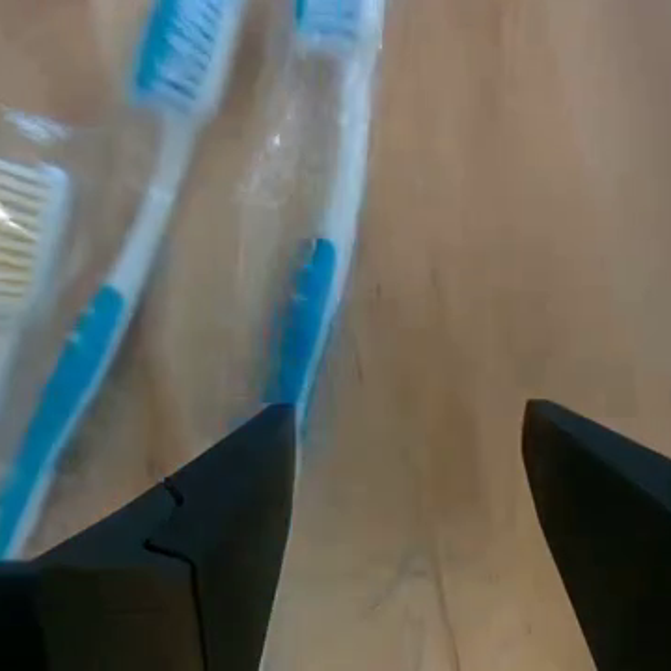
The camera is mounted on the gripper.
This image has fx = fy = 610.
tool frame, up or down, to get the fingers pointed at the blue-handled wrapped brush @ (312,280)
In the end effector's frame, the vertical direction toward the blue-handled wrapped brush @ (312,280) is up.
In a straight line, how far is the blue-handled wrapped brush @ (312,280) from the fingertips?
Around 3.5 cm to the blue-handled wrapped brush @ (312,280).
